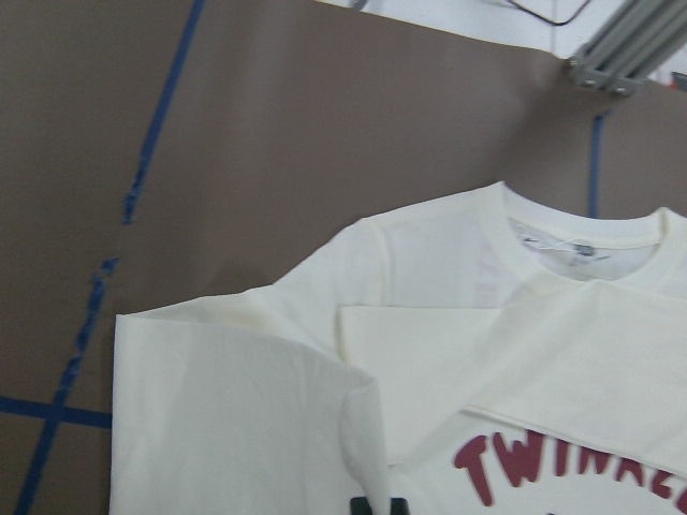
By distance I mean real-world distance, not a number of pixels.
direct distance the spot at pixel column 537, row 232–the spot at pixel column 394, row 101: 0.176 m.
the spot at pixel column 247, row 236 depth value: 0.404 m.
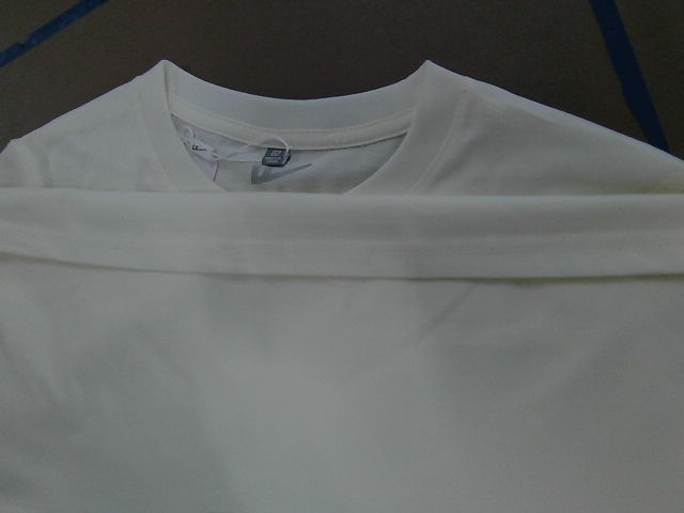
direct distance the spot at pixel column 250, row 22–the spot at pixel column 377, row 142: 0.107 m.
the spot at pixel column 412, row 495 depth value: 0.265 m.
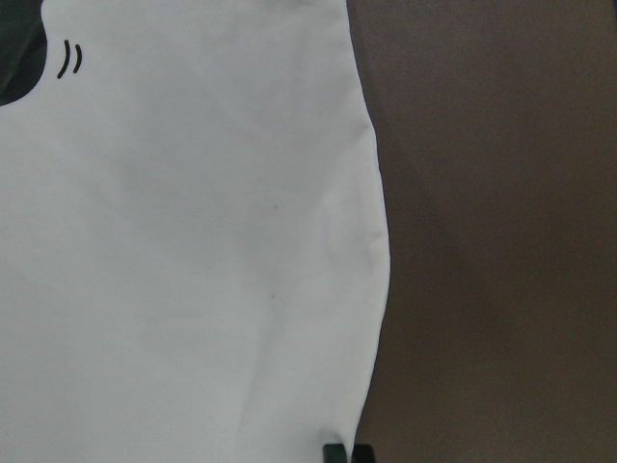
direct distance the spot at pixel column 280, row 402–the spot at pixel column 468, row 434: 0.094 m.
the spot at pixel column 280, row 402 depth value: 0.221 m.
